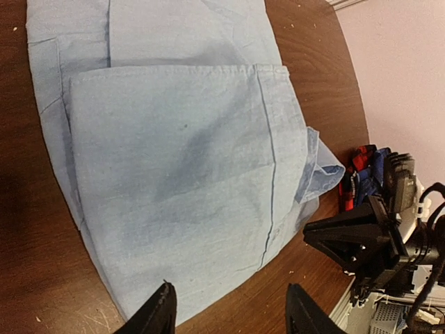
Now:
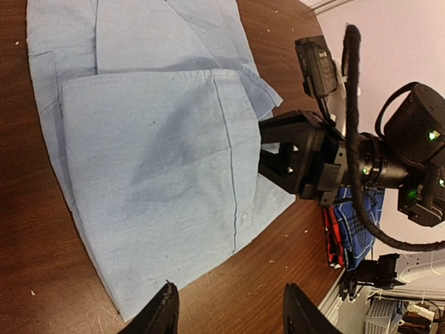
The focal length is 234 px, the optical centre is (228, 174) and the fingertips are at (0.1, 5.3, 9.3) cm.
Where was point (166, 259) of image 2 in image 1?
[190, 282]
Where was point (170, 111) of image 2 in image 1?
[204, 114]
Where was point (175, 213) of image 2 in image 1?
[205, 235]
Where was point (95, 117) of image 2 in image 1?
[112, 119]
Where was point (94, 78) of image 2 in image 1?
[110, 72]
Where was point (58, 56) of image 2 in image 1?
[64, 43]
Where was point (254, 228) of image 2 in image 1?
[283, 242]
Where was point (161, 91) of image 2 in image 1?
[195, 89]
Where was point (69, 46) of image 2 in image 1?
[77, 33]
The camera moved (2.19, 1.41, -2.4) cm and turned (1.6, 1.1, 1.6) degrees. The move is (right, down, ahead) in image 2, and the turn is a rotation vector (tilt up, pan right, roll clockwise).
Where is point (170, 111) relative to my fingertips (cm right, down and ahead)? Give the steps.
Same point in image 1: (204, 114)
Lens distortion: too large to triangulate
Depth ≈ 18.6 cm
Right of the camera ≈ -4.8 cm
Down from the camera ≈ -5.2 cm
From the fingertips = (right, down, depth) - fingertips = (-4.8, -5.2, 18.6) - (0.1, 5.3, 9.3) = (-4.9, -10.5, 9.3) cm
Between the fingers? no
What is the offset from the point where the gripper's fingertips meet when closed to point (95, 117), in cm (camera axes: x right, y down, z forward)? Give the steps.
Same point in image 1: (112, 119)
Lens distortion: too large to triangulate
Depth ≈ 14.8 cm
Right of the camera ≈ -9.6 cm
Down from the camera ≈ -4.1 cm
From the fingertips = (right, down, depth) - fingertips = (-9.6, -4.1, 14.8) - (0.1, 5.3, 9.3) = (-9.7, -9.4, 5.5) cm
Between the fingers? no
